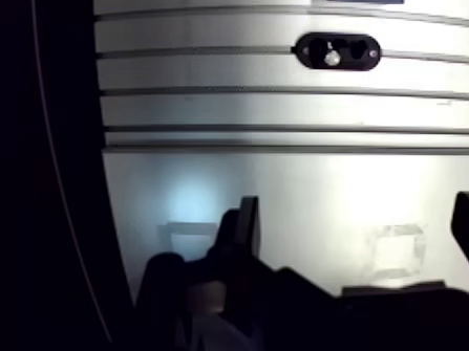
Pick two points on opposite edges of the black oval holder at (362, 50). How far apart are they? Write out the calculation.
Real size ~ 10.9 cm
Opposite edges: (292, 49), (381, 53)
Size in the image = sqrt((381 - 292)**2 + (53 - 49)**2) = 89 px
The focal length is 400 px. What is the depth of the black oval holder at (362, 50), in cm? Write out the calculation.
Distance from the camera = focal length * real size / size in the image = 400 * 10.9 / 89 = 49.0 cm
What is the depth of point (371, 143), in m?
0.528
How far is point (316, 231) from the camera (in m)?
0.560
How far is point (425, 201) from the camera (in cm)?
54.9
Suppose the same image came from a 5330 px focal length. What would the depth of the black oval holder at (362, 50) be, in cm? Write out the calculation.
Distance from the camera = focal length * real size / size in the image = 5330 * 10.9 / 89 = 652.8 cm
